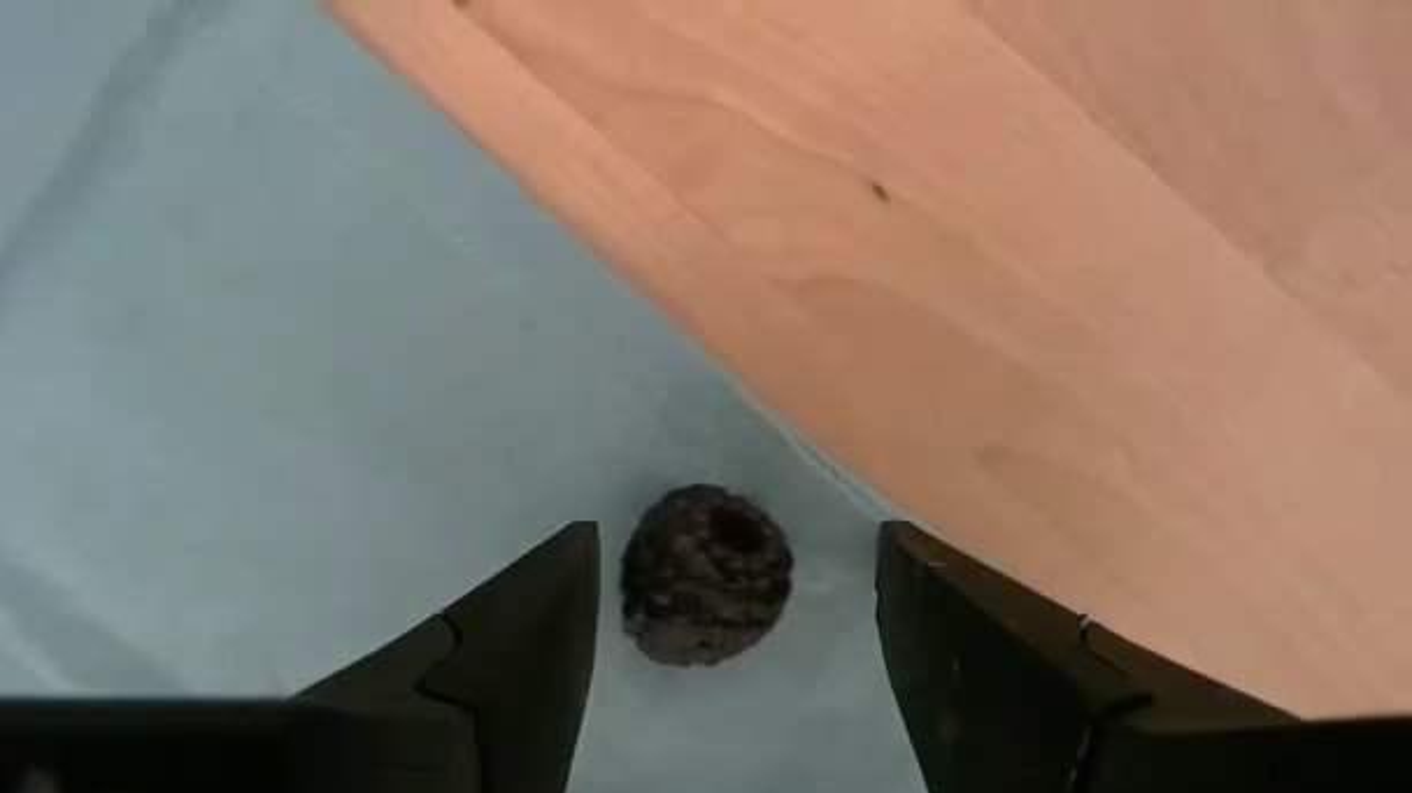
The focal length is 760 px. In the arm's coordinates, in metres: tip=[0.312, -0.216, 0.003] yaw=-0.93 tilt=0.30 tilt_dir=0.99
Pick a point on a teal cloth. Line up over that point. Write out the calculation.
Teal cloth: at (205, 349)
Where the gripper would land: (744, 559)
Error right in the picture ≈ -0.084 m
Error up in the picture ≈ 0.031 m
Picture right, in the arm's axes = (cos(yaw), sin(yaw)) = (cos(-0.93), sin(-0.93)) = (0.598, -0.802)
Picture up, in the arm's axes = (-sin(yaw), cos(yaw)) = (0.802, 0.598)
Move = error right · picture right + error up · picture up = -0.084 · (0.598, -0.802) + 0.031 · (0.802, 0.598) = (-0.025, 0.086) m
New position = tip + move = (0.312, -0.216) + (-0.025, 0.086) = (0.287, -0.130) m
Distance to move = √((-0.025)² + 0.086²) = 0.090 m
Lined up already (within 0.02 m)? 0.090 ≥ 0.02, so no
